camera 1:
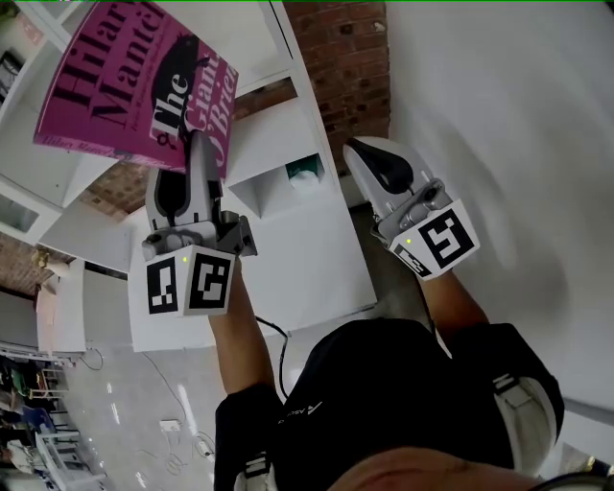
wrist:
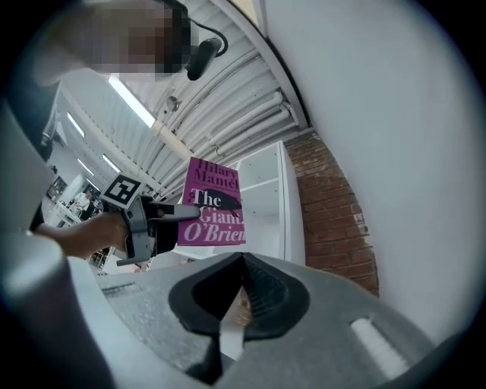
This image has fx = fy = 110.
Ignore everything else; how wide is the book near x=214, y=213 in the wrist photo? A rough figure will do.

I'd estimate 16 cm.

